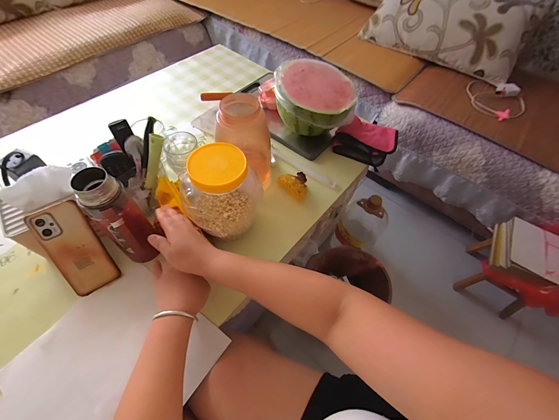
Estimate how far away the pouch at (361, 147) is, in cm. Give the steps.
Opposite edges: (338, 128), (393, 152)
Real span across the line of sight ≈ 16.8 cm
Span in pixels = √((393 − 338)² + (152 − 128)²) = 60 px
Focal length ≈ 260 px
Distance from the camera = focal length × real span ÷ span in pixels = 260 × 16.8 ÷ 60 = 72.8 cm
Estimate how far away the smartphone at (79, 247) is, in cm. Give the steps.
Opposite edges: (48, 206), (100, 288)
Real span across the line of sight ≈ 17.3 cm
Span in pixels = √((100 − 48)² + (288 − 206)²) = 97 px
Distance from the camera = focal length × real span ÷ span in pixels = 260 × 17.3 ÷ 97 = 46.4 cm
